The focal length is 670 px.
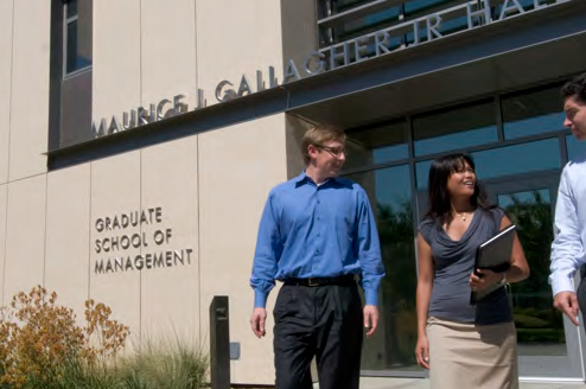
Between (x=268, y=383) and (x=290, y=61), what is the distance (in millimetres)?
4608

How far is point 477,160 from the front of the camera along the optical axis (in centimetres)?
898

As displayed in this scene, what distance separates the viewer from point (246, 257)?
9.64 meters

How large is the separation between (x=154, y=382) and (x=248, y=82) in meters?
4.78

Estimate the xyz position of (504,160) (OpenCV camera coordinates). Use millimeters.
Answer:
(2739, -435, 8753)

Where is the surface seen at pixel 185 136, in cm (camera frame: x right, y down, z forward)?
(-173, -92, 1065)

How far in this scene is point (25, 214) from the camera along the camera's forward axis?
13.4 meters

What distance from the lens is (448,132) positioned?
928 centimetres

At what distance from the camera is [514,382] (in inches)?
125

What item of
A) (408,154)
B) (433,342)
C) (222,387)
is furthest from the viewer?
(408,154)

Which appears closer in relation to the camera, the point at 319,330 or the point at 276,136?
the point at 319,330

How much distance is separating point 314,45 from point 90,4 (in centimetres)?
512

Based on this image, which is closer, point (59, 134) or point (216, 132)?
point (216, 132)

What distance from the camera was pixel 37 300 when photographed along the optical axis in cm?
769

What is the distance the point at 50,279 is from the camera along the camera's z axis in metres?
12.6

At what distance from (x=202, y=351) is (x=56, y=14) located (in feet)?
27.7

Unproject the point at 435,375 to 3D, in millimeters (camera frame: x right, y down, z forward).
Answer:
(655, 834, 3085)

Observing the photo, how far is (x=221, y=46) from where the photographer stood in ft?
34.5

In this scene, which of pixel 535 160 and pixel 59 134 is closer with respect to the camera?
pixel 535 160

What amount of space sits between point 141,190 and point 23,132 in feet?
14.0

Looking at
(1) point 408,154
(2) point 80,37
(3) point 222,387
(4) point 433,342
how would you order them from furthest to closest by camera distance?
(2) point 80,37, (1) point 408,154, (3) point 222,387, (4) point 433,342

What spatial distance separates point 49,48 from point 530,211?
396 inches

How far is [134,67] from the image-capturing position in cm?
1188
